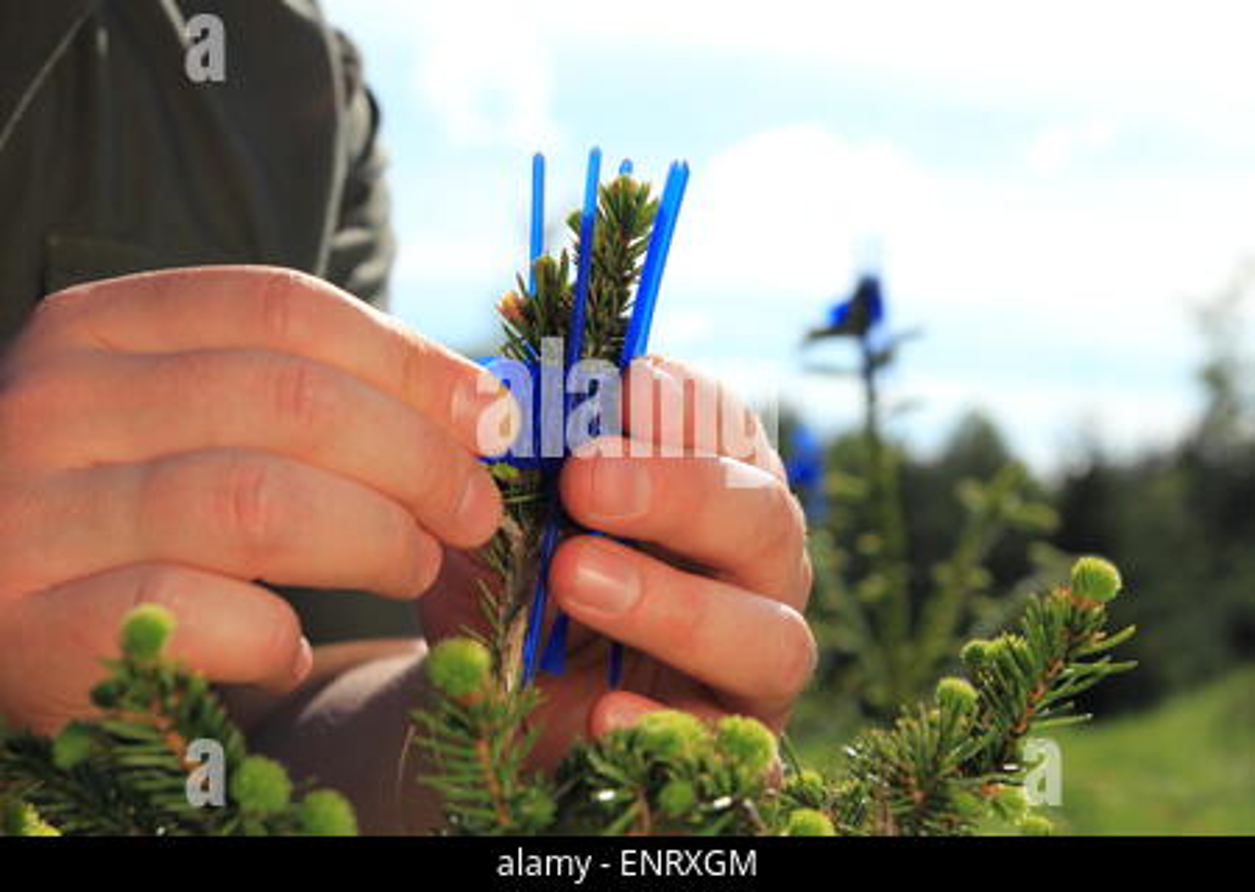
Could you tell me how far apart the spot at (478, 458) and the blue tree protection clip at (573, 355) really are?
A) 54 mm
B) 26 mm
B
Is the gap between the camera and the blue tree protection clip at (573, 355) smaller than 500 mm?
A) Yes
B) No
A
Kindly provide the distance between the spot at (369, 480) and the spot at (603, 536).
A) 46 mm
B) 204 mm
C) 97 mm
A
